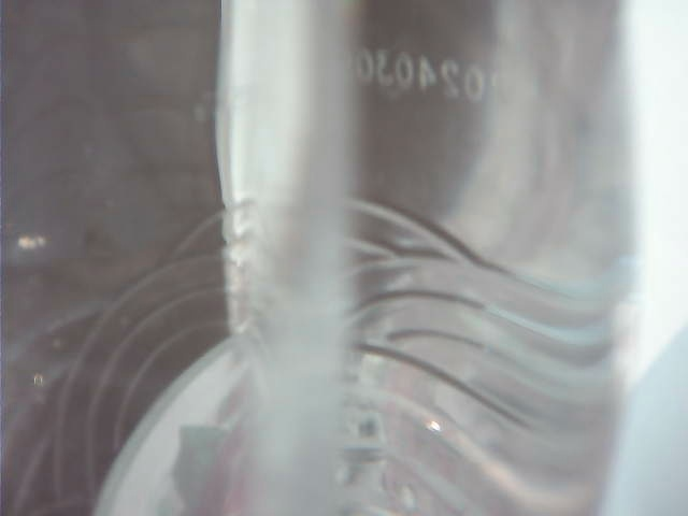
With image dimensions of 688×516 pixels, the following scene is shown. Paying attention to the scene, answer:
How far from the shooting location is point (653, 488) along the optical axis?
16.3 cm

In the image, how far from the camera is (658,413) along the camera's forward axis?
15.8 cm

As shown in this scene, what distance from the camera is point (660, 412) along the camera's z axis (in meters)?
0.158

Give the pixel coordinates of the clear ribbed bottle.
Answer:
(430, 323)

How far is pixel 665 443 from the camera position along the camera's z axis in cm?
15.6

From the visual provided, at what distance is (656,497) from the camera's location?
161 millimetres
